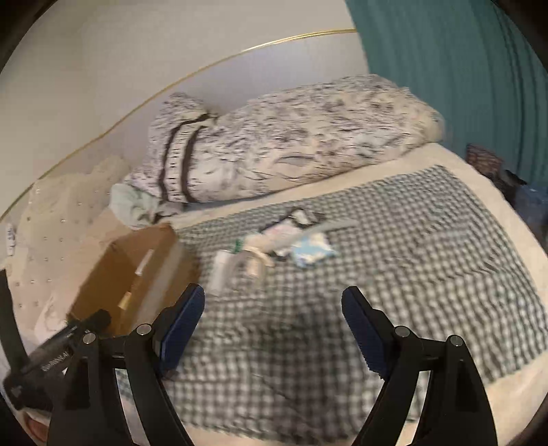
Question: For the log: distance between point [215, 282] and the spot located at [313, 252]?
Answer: 192 mm

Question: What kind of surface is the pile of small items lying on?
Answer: a checkered bed cover

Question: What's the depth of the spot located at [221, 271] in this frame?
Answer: 401 mm

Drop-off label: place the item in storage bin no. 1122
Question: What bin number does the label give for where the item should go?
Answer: bin no. 1122

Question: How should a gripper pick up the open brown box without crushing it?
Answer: grip one side wall gently

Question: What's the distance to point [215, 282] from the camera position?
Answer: 385 mm

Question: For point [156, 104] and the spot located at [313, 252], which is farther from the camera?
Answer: Point [156, 104]

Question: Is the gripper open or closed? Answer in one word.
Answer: open

